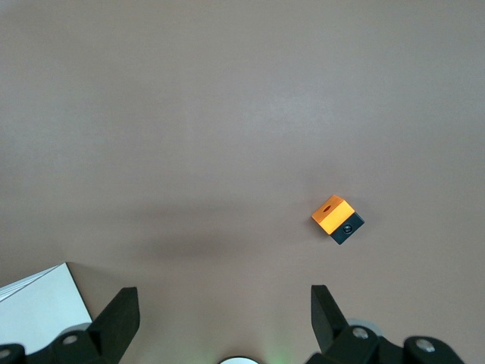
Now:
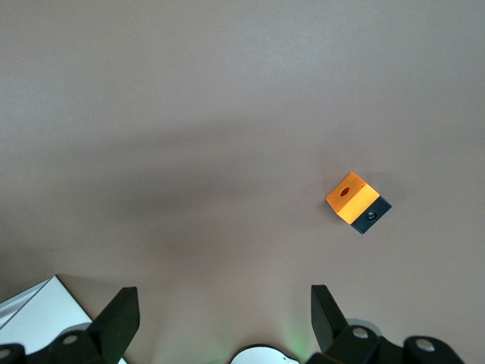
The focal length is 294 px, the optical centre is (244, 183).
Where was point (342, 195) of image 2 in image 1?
[324, 211]
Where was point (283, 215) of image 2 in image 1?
[274, 227]
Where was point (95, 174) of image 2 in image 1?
[121, 174]
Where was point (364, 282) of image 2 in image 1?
[342, 300]
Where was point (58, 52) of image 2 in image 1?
[114, 76]
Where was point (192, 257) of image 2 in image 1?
[191, 258]
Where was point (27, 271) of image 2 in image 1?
[41, 255]
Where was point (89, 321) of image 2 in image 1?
[86, 312]
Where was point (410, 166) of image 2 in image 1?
[382, 195]
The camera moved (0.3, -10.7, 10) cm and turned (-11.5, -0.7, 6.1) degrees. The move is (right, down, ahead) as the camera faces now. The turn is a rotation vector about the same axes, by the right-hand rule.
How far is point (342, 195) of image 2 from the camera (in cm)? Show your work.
Same point in image 1: (324, 211)
Lens distortion: small
Without the rotation = (324, 211) rotated by (11.5, 0.7, -6.1) degrees = (328, 143)
Disparity in y = 143 - 195 = -52 px
Pixels from centre = 143 - 183 = -40 px
Depth = (focal length · move down - pixels from centre · move ahead) / disparity = (294 · (-10.7) - (-40) · 10) / (-52) = (-3145.8 - (-400)) / (-52) = -2745.8 / (-52) = 52.8 cm
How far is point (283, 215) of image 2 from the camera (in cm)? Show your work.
Same point in image 1: (274, 227)
Lens distortion: small
Without the rotation = (274, 227) rotated by (11.5, 0.7, -6.1) degrees = (279, 164)
Disparity in y = 164 - 215 = -51 px
Pixels from centre = 164 - 183 = -19 px
Depth = (focal length · move down - pixels from centre · move ahead) / disparity = (294 · (-10.7) - (-19) · 10) / (-51) = (-3145.8 - (-190)) / (-51) = -2955.8 / (-51) = 58.0 cm
